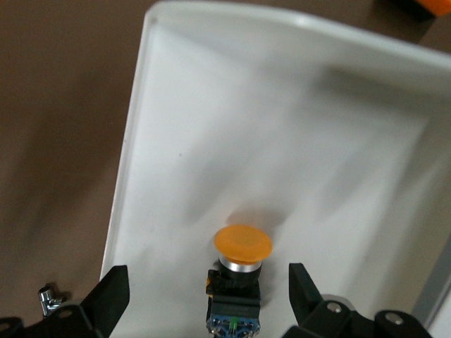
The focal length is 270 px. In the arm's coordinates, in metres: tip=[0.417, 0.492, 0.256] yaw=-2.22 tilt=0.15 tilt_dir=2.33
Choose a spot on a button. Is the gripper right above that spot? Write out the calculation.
Button: pixel (239, 270)
Spot straight below the gripper: (212, 244)
Offset right in the image ≈ 0.019 m
Offset up in the image ≈ -0.013 m
Image right, in the arm's axes = (cos(yaw), sin(yaw)) = (cos(-2.22), sin(-2.22)) = (-0.605, -0.797)
Image up, in the arm's axes = (-sin(yaw), cos(yaw)) = (0.797, -0.605)
Move = offset right * image right + offset up * image up = 0.019 * (-0.605, -0.797) + (-0.013) * (0.797, -0.605) = (-0.022, -0.007) m
Target = tip + move = (0.417, 0.492) + (-0.022, -0.007) = (0.395, 0.485) m
Distance to move = sqrt((-0.022)^2 + (-0.007)^2) = 0.023 m
Lined up (within 0.02 m)? 0.023 >= 0.02, so no
